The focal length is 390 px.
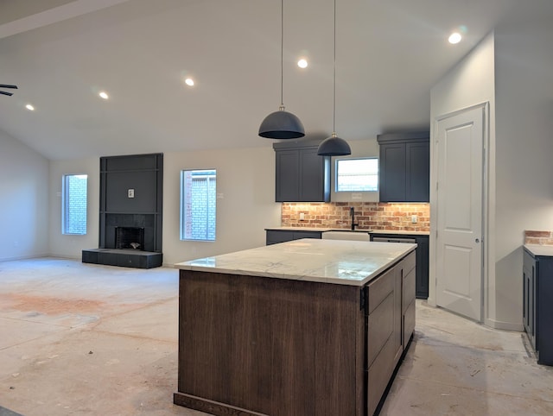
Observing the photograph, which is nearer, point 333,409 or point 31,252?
point 333,409

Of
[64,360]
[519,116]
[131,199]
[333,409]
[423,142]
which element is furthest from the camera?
[131,199]

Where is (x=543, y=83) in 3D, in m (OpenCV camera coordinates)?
(2.78, -1.30, 4.07)

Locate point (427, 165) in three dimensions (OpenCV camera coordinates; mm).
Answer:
(2282, -647, 5906)

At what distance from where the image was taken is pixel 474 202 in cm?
448

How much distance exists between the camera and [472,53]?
178 inches

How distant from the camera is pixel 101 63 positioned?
6.17 metres

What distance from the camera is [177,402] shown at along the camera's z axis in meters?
2.52

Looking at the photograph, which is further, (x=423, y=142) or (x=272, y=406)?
(x=423, y=142)

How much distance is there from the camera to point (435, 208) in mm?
5137

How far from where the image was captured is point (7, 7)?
3.98m

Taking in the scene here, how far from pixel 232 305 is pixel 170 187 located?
671cm

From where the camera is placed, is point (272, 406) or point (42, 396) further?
point (42, 396)

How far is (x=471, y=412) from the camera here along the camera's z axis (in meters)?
2.48

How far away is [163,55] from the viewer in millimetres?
5668

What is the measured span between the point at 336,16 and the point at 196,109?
3.26 m

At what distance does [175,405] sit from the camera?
8.27 feet

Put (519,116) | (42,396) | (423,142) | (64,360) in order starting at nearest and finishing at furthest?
1. (42,396)
2. (64,360)
3. (519,116)
4. (423,142)

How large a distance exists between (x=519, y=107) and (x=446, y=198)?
1.33 m

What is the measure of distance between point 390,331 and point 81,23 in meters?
5.40

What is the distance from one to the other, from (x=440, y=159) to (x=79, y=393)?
15.2 ft

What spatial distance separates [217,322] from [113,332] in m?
2.19

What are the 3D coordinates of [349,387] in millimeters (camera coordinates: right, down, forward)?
(384, 947, 2053)
